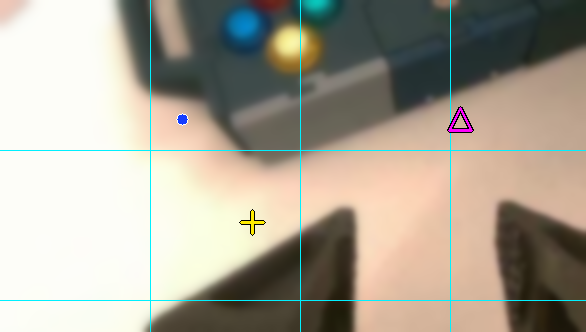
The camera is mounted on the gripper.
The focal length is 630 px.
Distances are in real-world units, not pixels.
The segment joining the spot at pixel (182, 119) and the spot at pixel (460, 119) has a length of 20.6 centimeters.
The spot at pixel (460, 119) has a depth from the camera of 44.3 centimeters.
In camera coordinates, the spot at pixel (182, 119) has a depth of 48.6 centimeters.
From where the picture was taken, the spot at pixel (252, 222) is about 45.3 centimeters away.
